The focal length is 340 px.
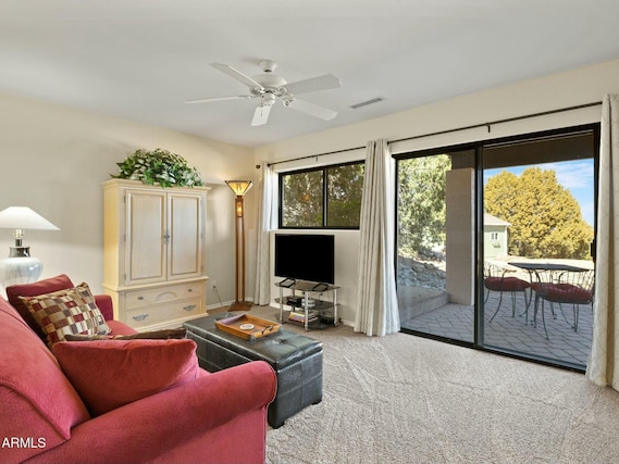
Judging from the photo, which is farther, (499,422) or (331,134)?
(331,134)

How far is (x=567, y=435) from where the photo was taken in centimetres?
198

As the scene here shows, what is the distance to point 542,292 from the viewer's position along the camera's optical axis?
3129mm

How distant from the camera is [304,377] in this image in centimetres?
226

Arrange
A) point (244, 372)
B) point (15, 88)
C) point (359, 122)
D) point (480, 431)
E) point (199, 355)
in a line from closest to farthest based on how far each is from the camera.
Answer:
point (244, 372) → point (480, 431) → point (199, 355) → point (15, 88) → point (359, 122)

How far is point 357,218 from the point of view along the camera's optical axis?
434 cm

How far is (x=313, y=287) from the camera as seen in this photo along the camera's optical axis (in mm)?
4312

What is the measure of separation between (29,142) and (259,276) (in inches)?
124

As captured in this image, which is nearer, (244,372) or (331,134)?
(244,372)

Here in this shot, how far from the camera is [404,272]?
160 inches

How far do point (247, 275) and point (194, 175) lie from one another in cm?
194

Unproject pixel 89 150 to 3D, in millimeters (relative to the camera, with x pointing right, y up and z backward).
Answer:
(-2491, 926, -3876)

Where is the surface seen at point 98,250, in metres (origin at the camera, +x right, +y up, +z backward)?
(-2.44, -0.21, -3.95)

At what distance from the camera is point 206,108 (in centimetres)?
370

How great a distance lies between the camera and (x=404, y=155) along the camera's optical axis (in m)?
3.95

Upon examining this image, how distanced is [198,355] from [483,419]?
2051 mm

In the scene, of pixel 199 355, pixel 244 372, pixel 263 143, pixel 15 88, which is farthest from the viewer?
pixel 263 143

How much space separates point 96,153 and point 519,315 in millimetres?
4863

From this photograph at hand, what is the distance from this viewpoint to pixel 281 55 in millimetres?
2557

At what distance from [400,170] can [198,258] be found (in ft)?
9.10

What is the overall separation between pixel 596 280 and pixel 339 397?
2188 mm

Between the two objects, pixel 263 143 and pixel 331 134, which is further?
pixel 263 143

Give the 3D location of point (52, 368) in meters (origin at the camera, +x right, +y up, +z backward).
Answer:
(-0.79, -0.42, -1.06)
